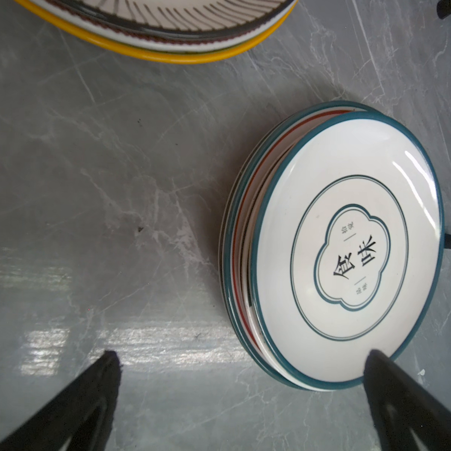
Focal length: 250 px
How far does the arm still need to advance before the fingertips are even with the top plate at <349, 237> in centimeters? Format: JSON
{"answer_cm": 10.0}

Relative to the gripper, how far over to the left or right is the top plate at <349, 237> in centimeters? Format: JSON Positive means left.
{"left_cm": -7.7}

